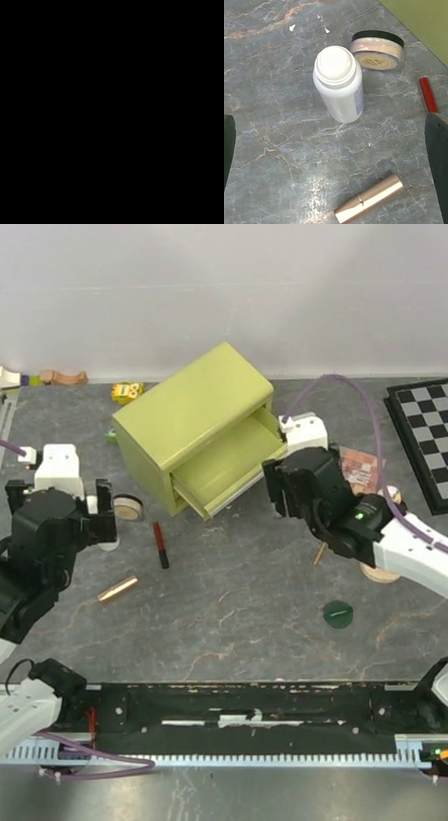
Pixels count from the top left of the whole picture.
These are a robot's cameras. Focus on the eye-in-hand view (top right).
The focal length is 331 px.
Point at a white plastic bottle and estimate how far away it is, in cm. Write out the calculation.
Position in the image: (339, 84)
Endpoints: (315, 86), (362, 83)
Size in the image = √((362 − 315)² + (86 − 83)²) = 47 px
True size ≈ 4.1 cm
Depth = focal length × true size ÷ size in the image = 331 × 4.1 ÷ 47 = 28.9 cm
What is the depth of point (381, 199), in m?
0.352
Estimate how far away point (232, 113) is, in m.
0.415
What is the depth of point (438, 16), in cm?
34.2
